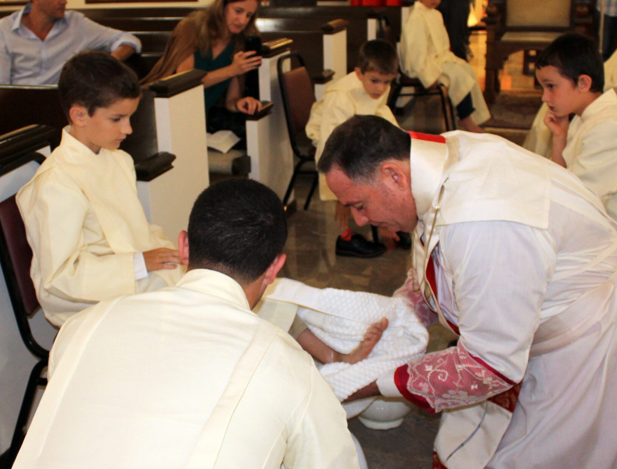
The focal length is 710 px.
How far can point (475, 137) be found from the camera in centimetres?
164

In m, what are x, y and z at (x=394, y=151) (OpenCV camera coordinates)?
(0.18, -0.18, 1.51)

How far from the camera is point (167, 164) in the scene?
2634 millimetres

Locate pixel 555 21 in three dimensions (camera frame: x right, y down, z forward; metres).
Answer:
(2.31, -1.99, 6.62)

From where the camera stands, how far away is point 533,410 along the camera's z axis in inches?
67.8

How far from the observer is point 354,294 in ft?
6.59

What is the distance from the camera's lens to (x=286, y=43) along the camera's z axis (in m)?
4.04

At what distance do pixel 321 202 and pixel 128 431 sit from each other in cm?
359

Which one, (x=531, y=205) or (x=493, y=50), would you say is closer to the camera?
(x=531, y=205)

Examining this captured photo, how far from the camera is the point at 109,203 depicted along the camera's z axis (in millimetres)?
2125

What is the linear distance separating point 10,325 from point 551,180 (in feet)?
5.01

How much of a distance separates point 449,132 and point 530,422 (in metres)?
0.74

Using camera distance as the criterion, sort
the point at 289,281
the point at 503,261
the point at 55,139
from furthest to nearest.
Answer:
the point at 55,139 → the point at 289,281 → the point at 503,261

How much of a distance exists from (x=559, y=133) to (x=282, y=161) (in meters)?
1.77

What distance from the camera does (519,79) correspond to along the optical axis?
7742mm

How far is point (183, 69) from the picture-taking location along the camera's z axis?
3782mm

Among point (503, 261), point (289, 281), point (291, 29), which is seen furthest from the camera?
point (291, 29)

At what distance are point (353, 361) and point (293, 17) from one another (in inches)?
189

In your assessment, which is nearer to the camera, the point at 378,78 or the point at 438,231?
the point at 438,231

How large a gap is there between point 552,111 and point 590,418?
139cm

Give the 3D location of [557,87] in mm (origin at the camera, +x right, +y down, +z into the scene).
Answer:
(885, -523, 2518)

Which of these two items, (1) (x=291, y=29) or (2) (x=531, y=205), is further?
(1) (x=291, y=29)

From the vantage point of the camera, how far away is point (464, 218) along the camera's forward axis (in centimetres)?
147
